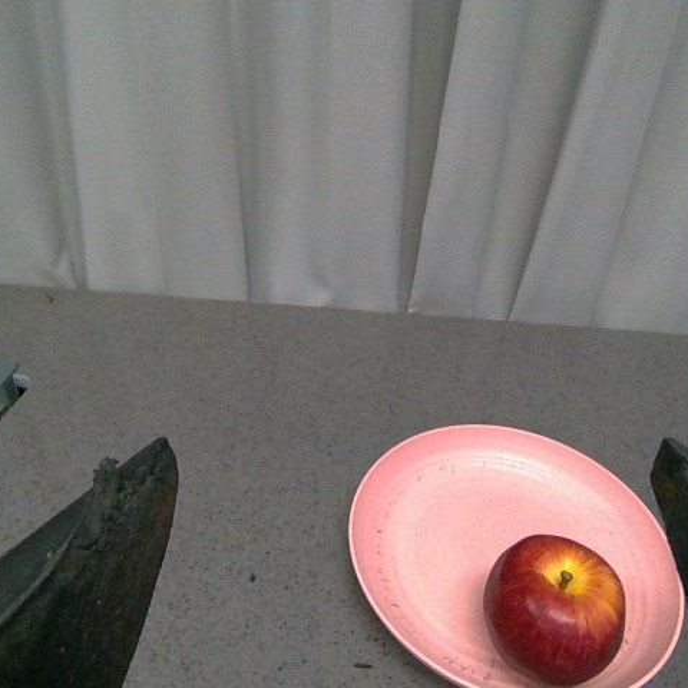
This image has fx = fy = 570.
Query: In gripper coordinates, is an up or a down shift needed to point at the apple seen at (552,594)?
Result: Down
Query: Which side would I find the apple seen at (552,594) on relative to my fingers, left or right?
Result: Right
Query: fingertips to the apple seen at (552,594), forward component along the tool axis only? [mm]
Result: 123 millimeters
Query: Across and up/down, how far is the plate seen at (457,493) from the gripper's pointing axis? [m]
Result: Right: 0.072 meters, down: 0.260 meters
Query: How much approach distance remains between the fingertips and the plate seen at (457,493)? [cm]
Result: 26.1 centimeters
